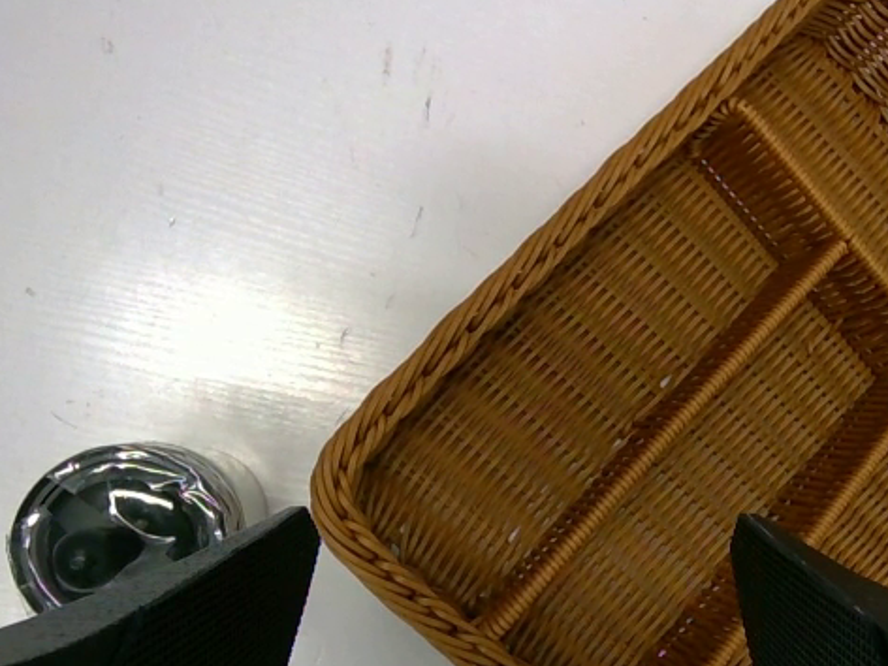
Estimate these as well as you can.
tool tip to the wicker tray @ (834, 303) (centimeters) = 30.2
